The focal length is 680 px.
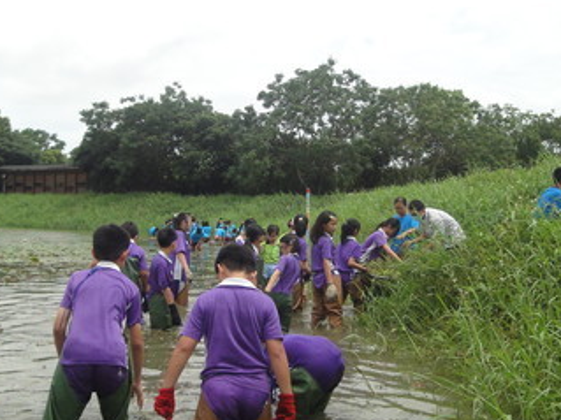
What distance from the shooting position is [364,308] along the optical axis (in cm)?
1041

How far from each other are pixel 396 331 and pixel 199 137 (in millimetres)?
38241

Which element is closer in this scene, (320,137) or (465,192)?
(465,192)

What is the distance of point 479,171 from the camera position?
2255cm

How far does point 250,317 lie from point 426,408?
2429 mm

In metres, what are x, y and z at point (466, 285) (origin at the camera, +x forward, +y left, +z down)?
(8.26, -2.24, 0.92)

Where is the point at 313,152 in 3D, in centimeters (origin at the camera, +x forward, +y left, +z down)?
(4015, -194, -339)

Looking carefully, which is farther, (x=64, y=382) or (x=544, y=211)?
(x=544, y=211)

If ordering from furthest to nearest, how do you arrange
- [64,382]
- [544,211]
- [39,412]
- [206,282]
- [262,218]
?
1. [262,218]
2. [206,282]
3. [544,211]
4. [39,412]
5. [64,382]

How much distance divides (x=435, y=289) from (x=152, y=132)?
40263 mm

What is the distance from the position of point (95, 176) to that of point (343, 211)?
1164 inches

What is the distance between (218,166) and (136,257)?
37.6 metres

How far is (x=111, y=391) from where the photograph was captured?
4.98 meters

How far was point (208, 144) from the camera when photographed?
4613 centimetres

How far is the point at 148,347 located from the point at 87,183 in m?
45.4

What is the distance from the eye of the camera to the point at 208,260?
22880mm

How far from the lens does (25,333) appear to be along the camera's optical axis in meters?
9.37

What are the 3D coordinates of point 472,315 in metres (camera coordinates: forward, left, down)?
(7.07, -1.98, 1.10)

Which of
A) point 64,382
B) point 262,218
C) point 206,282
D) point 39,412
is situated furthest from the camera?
point 262,218

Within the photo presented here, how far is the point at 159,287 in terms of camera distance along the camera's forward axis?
9639mm

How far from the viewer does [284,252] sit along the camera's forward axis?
9973mm

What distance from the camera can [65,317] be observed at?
16.5 ft

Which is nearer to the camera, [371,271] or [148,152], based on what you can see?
[371,271]
